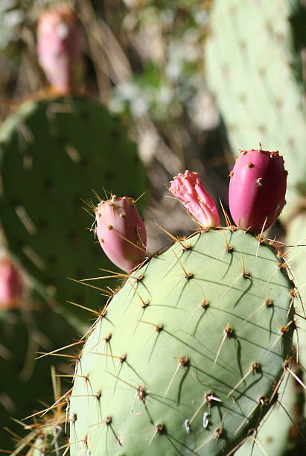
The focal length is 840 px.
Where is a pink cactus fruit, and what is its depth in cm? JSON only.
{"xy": [61, 48], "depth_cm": 68.3}
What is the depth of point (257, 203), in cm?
41.2
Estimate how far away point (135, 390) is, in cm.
39.8
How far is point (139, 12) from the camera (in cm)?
87.6
